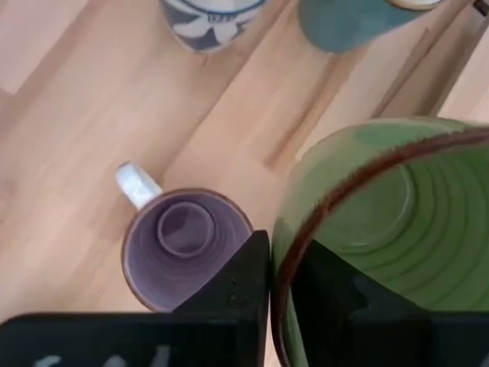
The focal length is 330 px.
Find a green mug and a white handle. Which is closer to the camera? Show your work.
Green mug: pixel (434, 198), depth ~ 13.7 cm
White handle: pixel (138, 185), depth ~ 21.8 cm
Comparison: 13.7 < 21.8
Closer: green mug
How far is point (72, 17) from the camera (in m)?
0.280
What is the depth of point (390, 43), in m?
0.351
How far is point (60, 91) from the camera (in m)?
0.281
